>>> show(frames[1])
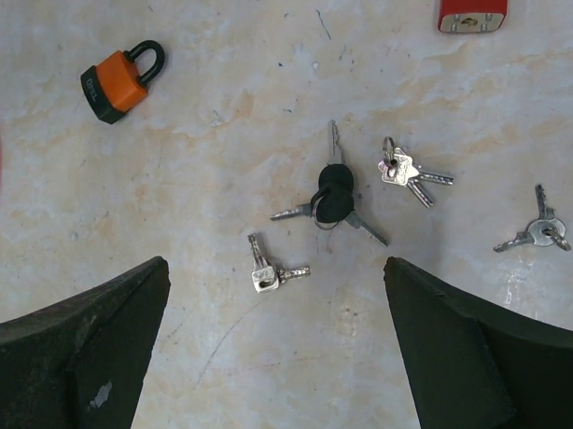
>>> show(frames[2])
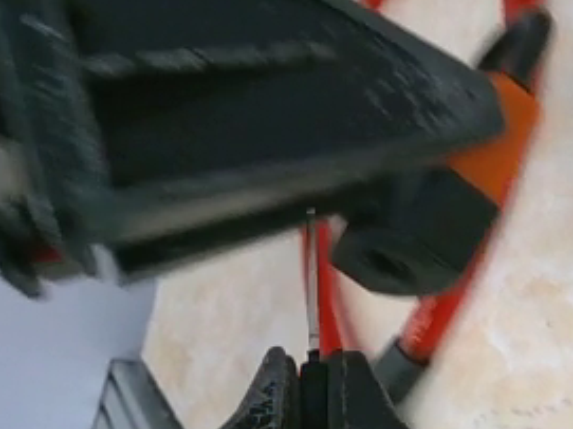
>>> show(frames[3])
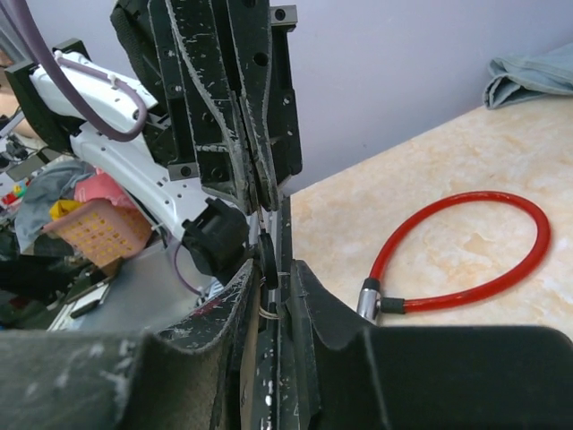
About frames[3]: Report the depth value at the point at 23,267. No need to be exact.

2598 millimeters

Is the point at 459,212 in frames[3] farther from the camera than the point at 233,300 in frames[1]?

yes

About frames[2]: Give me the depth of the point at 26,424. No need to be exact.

737 millimeters

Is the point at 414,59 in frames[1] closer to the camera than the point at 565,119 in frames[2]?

yes

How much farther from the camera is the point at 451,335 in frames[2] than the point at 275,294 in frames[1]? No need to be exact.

55 millimeters

